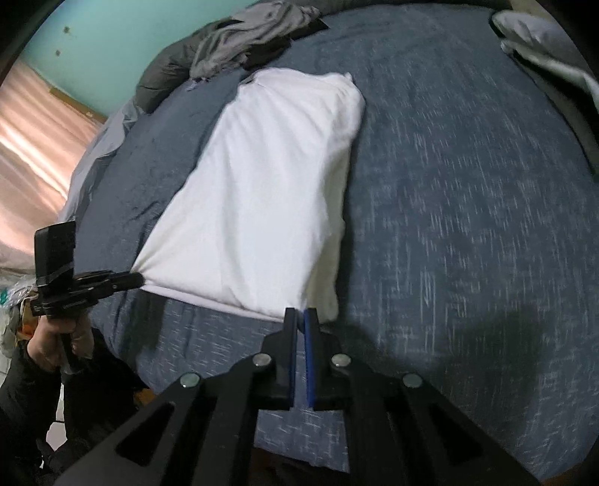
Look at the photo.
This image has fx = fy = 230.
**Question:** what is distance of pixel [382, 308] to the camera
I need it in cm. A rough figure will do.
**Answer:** 13

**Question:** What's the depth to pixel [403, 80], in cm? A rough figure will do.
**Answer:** 20

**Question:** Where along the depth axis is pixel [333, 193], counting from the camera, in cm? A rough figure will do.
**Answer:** 17

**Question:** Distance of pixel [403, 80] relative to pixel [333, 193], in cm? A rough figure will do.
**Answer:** 20

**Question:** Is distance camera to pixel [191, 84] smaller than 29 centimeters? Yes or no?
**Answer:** no

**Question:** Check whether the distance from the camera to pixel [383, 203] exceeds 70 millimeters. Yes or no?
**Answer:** yes

